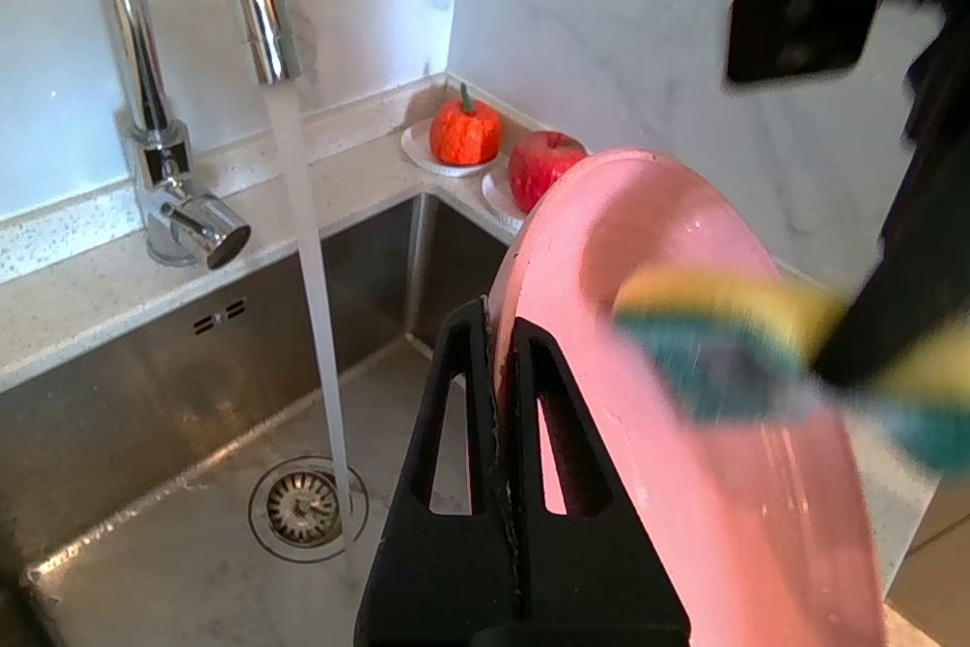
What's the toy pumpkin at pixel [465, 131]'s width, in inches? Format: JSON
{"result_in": 3.0}
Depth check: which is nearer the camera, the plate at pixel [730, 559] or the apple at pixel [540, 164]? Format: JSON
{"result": "plate"}
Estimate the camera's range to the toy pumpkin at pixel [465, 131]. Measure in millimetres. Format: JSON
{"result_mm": 645}
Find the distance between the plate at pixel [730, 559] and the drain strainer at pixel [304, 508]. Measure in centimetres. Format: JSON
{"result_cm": 51.6}
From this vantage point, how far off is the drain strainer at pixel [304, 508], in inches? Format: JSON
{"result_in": 26.3}
